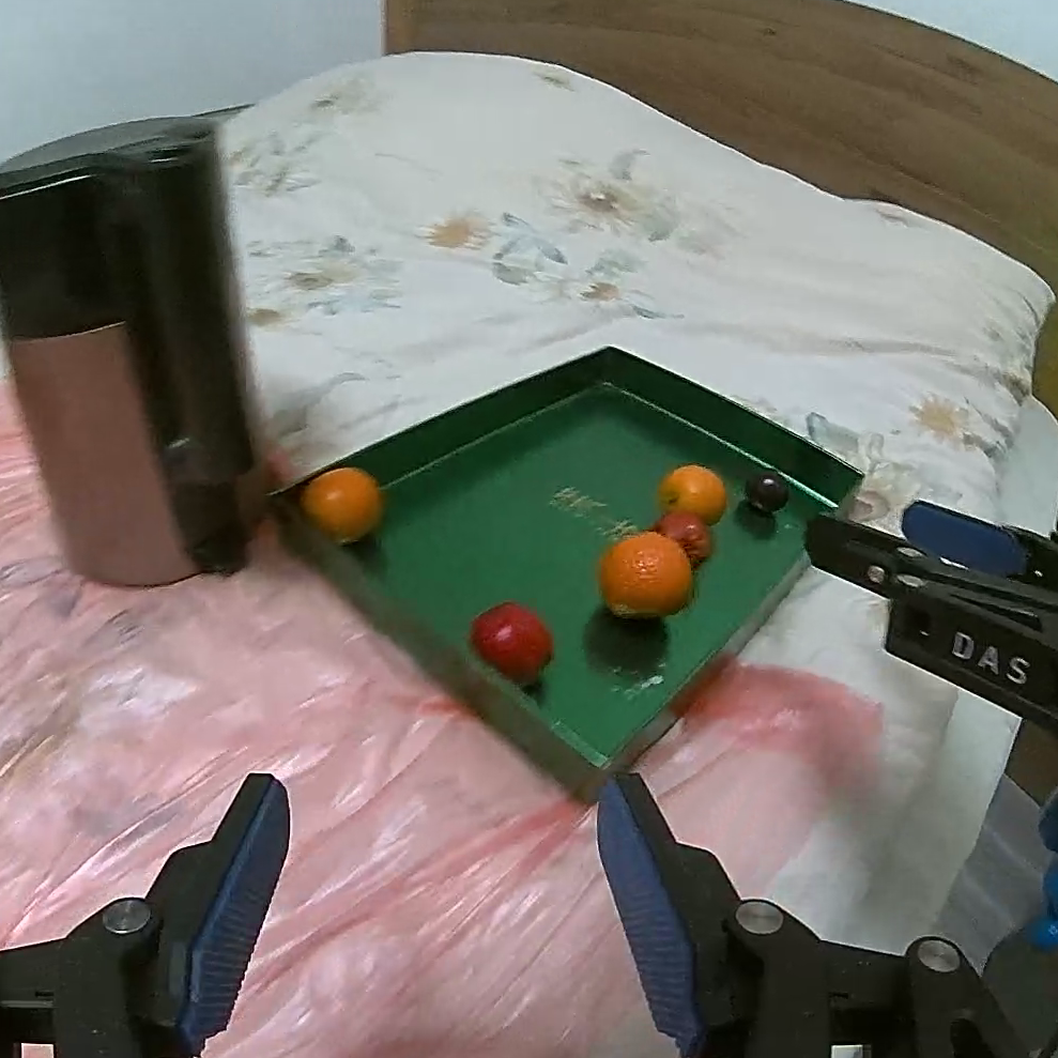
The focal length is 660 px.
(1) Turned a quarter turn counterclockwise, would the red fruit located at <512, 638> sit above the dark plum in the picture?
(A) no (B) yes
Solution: A
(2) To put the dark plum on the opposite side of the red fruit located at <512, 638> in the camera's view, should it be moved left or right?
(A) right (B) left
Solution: B
